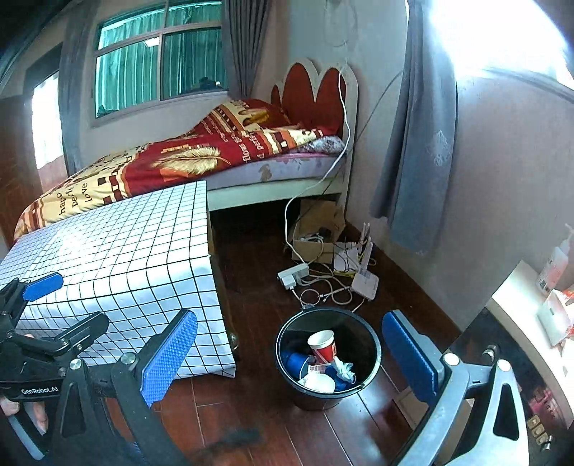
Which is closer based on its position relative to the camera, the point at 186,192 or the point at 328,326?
the point at 328,326

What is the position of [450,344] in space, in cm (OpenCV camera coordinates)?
(62.3, 37.9, 61.9)

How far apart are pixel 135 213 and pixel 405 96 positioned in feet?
3.033

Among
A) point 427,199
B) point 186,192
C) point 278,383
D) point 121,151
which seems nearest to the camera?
point 427,199

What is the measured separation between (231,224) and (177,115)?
142.9 centimetres

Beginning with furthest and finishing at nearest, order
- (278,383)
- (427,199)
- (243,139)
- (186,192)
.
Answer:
1. (243,139)
2. (186,192)
3. (278,383)
4. (427,199)

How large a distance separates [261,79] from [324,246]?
1.926 metres

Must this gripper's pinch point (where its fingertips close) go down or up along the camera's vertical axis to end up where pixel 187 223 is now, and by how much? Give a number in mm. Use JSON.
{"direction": "up", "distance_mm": 93}

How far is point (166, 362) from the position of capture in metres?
0.072

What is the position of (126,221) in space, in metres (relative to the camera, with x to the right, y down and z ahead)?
(-0.484, -0.075, 0.518)

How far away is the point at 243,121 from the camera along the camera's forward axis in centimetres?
140.1

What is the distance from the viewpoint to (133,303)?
0.351 metres

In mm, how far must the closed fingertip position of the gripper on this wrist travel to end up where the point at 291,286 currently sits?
765

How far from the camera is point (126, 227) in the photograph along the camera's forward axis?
484 mm

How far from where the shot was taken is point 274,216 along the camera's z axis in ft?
4.721

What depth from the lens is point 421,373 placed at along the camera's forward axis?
0.064 meters

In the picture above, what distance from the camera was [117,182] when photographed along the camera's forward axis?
0.669 meters

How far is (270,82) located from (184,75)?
3.096ft

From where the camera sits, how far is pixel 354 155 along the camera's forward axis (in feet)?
3.413

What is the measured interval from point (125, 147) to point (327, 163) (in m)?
2.042

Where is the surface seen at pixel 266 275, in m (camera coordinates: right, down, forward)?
(-0.106, 0.127, 0.984)

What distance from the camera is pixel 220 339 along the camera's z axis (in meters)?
0.462

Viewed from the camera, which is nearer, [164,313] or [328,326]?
[164,313]

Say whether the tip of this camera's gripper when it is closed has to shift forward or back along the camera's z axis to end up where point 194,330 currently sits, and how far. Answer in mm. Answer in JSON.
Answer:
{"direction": "back", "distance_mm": 26}

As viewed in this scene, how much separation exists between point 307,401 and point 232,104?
6.502ft

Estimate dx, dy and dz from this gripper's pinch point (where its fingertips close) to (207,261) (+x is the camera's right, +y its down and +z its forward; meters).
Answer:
(-0.153, -0.010, 0.256)

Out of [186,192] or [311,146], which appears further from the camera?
[311,146]
